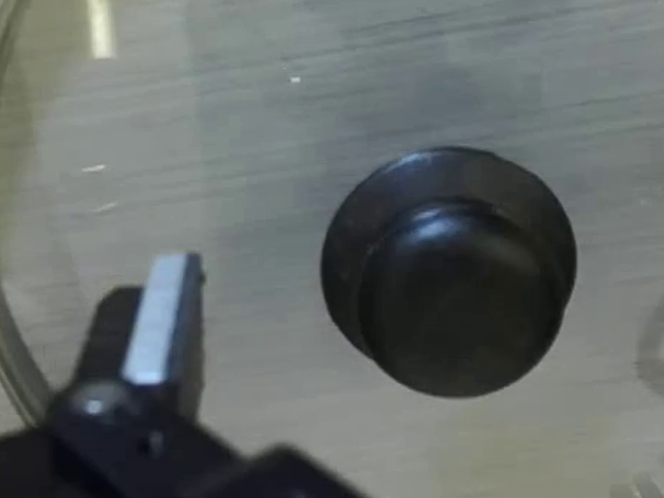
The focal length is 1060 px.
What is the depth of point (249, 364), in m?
0.299
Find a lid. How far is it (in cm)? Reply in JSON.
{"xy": [450, 48], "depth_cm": 26.8}
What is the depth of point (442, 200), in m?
0.238
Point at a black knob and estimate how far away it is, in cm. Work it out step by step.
Location: (450, 239)
Opposite edges: (335, 217), (560, 320)
Size in pixels = √((560 - 335)² + (320 - 217)²) = 247 px
Actual size ≈ 5.7 cm
Distance from the camera = focal length · actual size / size in pixels = 1060 · 5.7 / 247 = 24.5 cm
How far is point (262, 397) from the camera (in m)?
0.302
